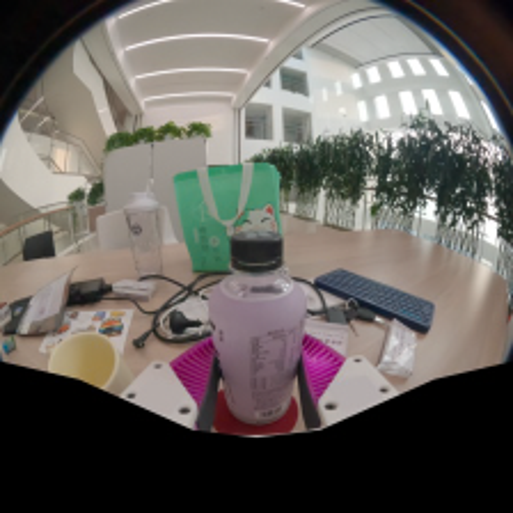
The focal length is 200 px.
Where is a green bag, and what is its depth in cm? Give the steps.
Location: (214, 204)
Edges: (181, 222), (277, 210)
Apparent span = √((277 - 181)² + (222 - 210)²) = 97 px
Real span ≈ 23.4 cm
Distance from the camera = focal length · real span / apparent span = 200 · 23.4 / 97 = 48.2 cm
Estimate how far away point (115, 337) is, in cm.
23.6
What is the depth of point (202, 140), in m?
2.431
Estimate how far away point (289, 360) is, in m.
0.096
